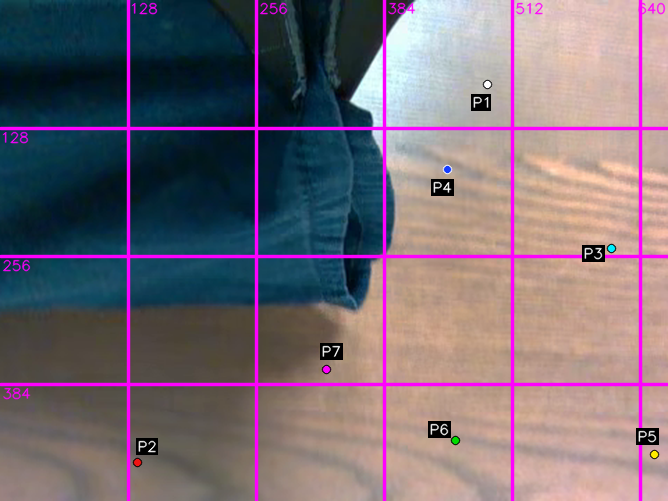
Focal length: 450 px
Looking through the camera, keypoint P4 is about 33.0 centimetres away.
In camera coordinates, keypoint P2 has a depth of 29.9 centimetres.
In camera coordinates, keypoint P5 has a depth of 35.4 centimetres.
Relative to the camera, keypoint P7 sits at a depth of 31.8 centimetres.
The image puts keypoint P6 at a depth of 33.1 centimetres.
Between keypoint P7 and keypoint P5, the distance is 26.4 centimetres.
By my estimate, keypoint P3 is 34.8 centimetres from the camera.
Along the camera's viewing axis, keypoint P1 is 33.4 centimetres out.
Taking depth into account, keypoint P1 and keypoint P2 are 36.4 centimetres apart.
